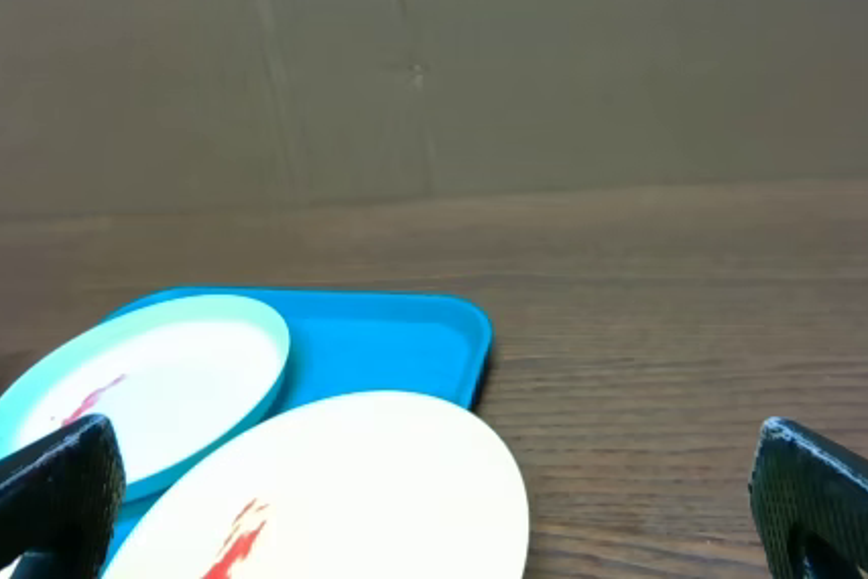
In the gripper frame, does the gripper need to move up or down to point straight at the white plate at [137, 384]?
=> down
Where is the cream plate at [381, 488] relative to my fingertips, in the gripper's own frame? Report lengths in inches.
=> left 1.0 in; down 7.0 in; forward 6.2 in
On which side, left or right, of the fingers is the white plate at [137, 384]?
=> left
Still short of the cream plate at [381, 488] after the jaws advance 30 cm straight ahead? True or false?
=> false
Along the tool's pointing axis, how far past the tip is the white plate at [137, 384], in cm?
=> 27.5 cm
